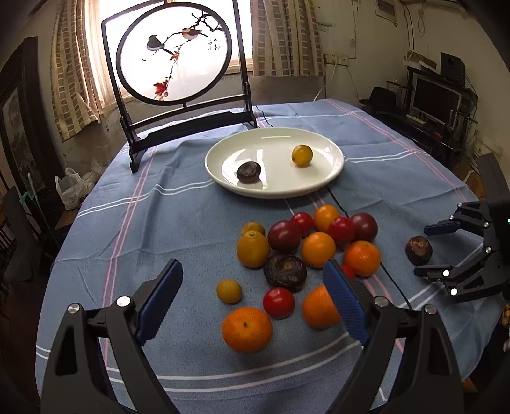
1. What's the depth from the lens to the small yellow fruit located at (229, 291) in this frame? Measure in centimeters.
17.9
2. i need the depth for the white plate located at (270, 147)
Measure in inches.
16.4
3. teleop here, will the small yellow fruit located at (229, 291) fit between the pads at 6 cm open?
yes
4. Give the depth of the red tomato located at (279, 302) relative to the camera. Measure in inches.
6.3
